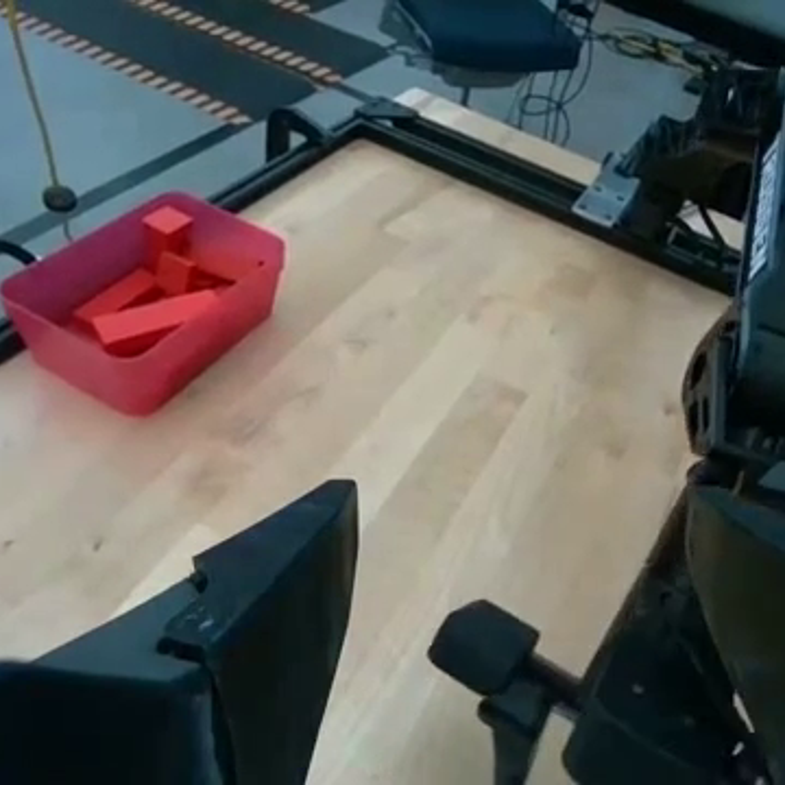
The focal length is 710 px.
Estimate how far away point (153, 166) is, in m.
2.397
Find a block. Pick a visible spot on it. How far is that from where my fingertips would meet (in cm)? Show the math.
Where the fingertips would meet: at (520, 523), depth ≈ 11.0 cm
Block: at (131, 328), depth ≈ 51.3 cm
Ahead = object depth - fingertip depth = 51.3 - 11.0 = 40.3 cm
Right of the fingertips ≈ -24.6 cm
Down from the fingertips ≈ -7.2 cm
Distance = √(ahead² + right² + down²) = √(40.3² + (-24.6)² + (-7.2)²) = 47.8 cm
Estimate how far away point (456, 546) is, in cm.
49.2
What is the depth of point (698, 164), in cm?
70.4
